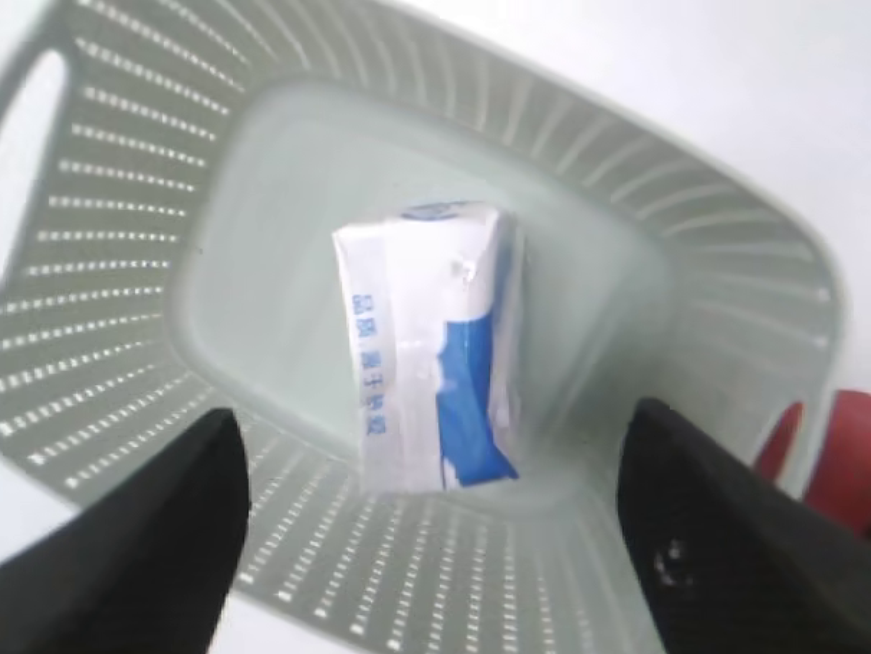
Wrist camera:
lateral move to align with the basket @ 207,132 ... left 0.08 meters
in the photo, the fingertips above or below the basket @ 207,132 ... below
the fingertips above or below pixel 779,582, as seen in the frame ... above
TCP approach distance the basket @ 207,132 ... 0.16 meters
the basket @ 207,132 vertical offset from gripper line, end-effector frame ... up 0.03 meters
